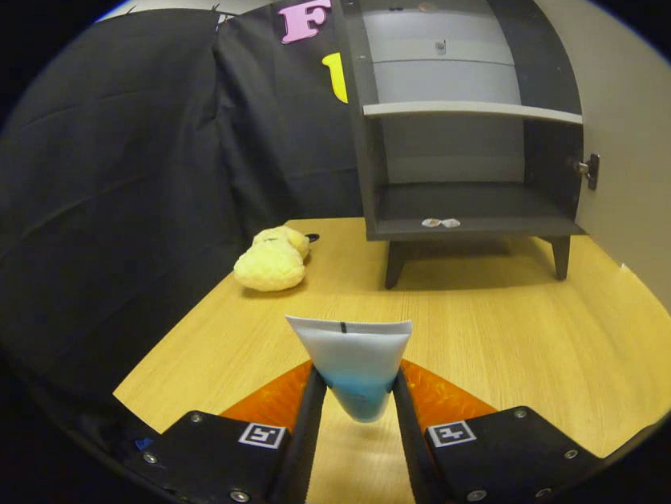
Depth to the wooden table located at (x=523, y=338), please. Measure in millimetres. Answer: Maybe 262 mm.
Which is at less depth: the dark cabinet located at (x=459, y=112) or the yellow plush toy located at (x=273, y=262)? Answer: The dark cabinet is in front.
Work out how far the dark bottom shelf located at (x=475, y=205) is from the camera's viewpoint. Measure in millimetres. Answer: Approximately 427 mm.
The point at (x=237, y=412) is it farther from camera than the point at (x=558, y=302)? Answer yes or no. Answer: no
